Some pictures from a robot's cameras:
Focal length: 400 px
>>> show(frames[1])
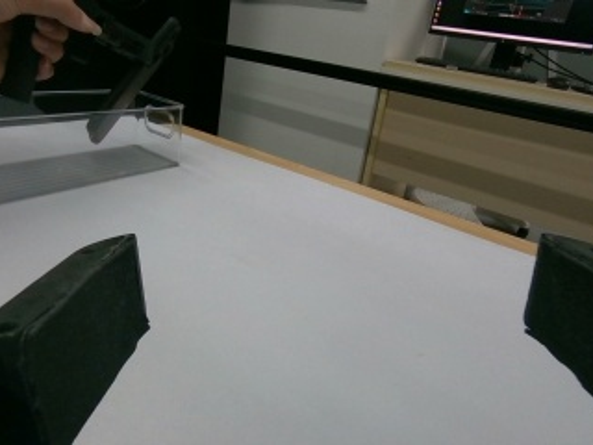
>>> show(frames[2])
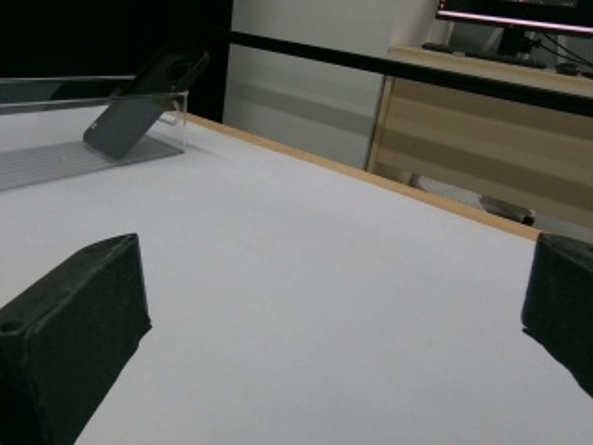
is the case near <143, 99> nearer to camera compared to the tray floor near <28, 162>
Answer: No.
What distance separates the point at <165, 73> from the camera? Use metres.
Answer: 0.481 m.
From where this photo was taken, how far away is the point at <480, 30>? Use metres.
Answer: 1.902 m.
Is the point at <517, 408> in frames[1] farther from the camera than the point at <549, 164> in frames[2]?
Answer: No.
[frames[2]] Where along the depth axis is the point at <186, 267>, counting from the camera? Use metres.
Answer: 0.284 m.
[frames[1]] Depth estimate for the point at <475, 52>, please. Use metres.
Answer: 1.941 m.
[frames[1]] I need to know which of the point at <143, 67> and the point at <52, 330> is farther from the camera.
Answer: The point at <143, 67>.
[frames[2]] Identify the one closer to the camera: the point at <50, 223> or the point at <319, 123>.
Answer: The point at <50, 223>.
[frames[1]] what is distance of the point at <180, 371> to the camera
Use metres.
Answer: 0.212 m.
